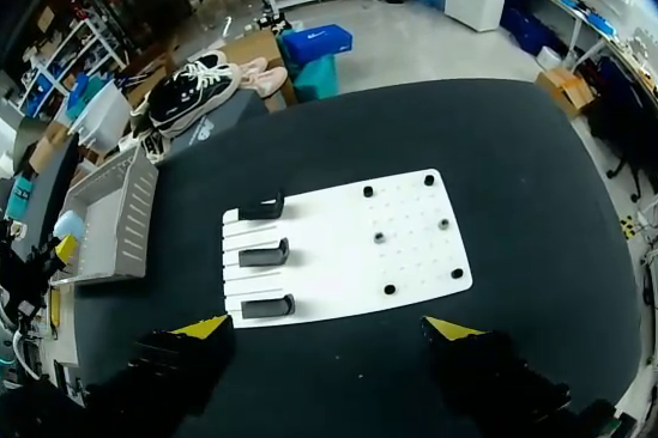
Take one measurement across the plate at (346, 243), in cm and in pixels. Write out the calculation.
Real span ≈ 15.8 cm
Edge pixels: (328, 188), (353, 315)
Span in the image = sqrt((353 - 328)^2 + (315 - 188)^2) = 129 px
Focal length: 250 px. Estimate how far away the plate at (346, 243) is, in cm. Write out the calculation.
Depth = focal length * real span / span in the image = 250 * 15.8 / 129 = 30.6 cm
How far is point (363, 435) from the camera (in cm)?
22.0
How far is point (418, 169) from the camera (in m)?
0.32
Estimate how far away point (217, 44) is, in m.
1.48
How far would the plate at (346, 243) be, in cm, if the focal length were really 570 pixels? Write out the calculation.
Depth = focal length * real span / span in the image = 570 * 15.8 / 129 = 69.8 cm
